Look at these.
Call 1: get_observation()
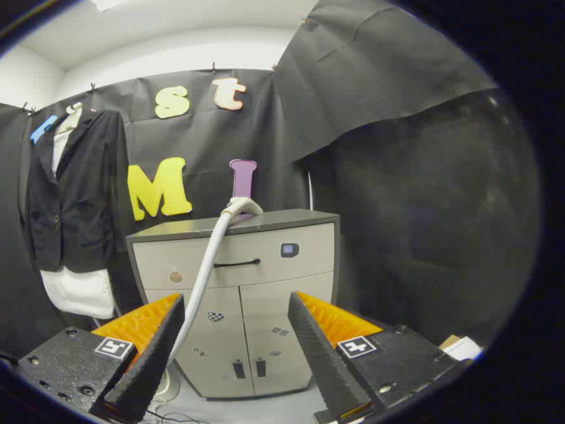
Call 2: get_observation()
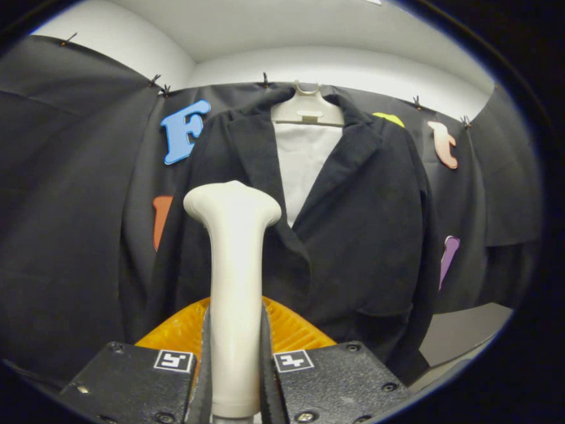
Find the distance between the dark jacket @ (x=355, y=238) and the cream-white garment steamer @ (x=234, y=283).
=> That's roughly 7.8 inches.
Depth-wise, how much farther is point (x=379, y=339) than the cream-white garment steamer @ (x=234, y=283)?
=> Point (x=379, y=339) is farther by 3.9 inches.
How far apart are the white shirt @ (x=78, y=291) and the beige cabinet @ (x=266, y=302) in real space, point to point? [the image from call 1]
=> Somewhere around 23.3 inches.
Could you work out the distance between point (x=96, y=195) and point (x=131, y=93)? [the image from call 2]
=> roughly 24.3 inches
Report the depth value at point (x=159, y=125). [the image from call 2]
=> The depth is 32.5 inches.
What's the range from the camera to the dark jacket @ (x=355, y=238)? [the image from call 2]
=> The camera is 10.4 inches from the dark jacket @ (x=355, y=238).
